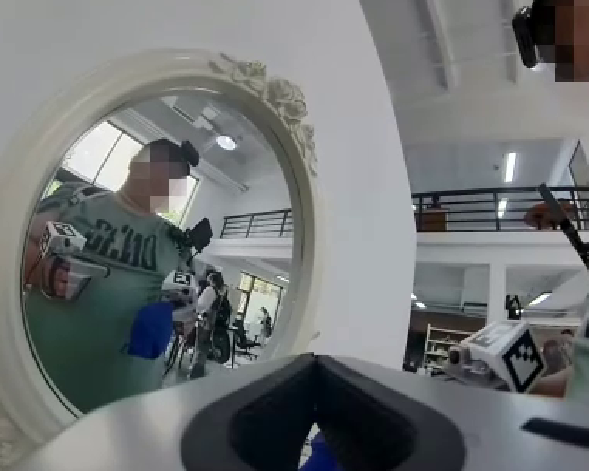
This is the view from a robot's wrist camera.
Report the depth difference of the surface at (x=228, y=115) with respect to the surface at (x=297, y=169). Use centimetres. -11.6 centimetres.
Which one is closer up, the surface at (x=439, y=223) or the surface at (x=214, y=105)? The surface at (x=214, y=105).
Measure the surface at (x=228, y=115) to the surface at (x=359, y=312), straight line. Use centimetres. 64.6 centimetres.
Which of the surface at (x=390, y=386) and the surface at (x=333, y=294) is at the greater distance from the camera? The surface at (x=333, y=294).
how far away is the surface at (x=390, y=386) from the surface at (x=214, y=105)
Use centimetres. 42.1 centimetres.
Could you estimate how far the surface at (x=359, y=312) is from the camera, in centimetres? 70.1 centimetres.
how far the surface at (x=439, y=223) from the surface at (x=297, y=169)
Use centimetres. 458.8 centimetres.
